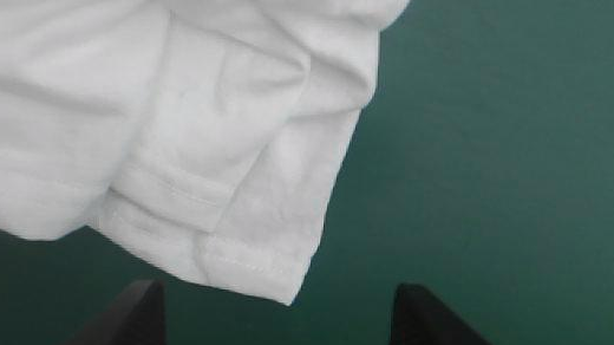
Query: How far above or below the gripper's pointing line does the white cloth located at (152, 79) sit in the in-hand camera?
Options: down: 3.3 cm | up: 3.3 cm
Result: up: 3.3 cm
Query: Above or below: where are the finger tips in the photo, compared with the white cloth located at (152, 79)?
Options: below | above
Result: below
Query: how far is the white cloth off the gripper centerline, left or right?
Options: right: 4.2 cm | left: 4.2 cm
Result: left: 4.2 cm
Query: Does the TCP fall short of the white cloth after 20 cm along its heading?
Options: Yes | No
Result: No
